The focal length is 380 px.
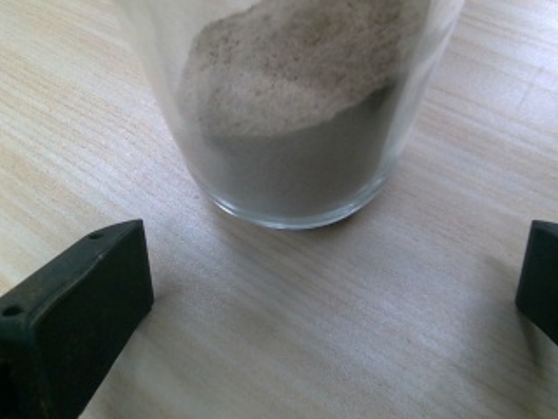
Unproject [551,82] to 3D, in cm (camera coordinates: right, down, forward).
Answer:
(7.9, -3.7, 10.5)

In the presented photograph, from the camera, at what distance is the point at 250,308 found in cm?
8.2

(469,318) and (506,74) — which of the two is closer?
(469,318)

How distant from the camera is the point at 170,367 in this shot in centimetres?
7.8

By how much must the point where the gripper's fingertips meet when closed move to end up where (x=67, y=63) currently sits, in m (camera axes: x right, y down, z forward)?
(-0.081, -0.052, 0.009)

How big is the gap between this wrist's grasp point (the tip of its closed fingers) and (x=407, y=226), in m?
0.03

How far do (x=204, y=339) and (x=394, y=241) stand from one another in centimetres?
4.7

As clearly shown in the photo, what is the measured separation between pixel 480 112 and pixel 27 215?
121 millimetres

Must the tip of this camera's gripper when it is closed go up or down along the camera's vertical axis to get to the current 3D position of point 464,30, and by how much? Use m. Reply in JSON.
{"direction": "up", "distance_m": 0.064}

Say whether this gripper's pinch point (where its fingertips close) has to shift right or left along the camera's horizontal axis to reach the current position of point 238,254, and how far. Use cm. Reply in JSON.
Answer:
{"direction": "left", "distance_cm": 2.4}

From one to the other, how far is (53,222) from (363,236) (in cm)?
7.5

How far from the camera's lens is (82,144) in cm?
10.6

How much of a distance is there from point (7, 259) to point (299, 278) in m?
0.07

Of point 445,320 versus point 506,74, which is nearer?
point 445,320

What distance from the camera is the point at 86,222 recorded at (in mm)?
95

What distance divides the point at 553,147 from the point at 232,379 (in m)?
0.10

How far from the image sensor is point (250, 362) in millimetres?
77

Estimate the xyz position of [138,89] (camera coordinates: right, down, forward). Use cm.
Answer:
(-4.1, -3.5, 11.4)

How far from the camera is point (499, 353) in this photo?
74mm

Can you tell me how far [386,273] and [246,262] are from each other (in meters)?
0.03

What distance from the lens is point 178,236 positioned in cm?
9.1

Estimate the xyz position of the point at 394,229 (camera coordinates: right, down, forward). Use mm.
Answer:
(27, 5, 88)

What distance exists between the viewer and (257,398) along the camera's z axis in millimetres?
74

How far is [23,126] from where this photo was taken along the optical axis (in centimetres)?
11.0

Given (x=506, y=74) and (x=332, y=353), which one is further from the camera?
(x=506, y=74)
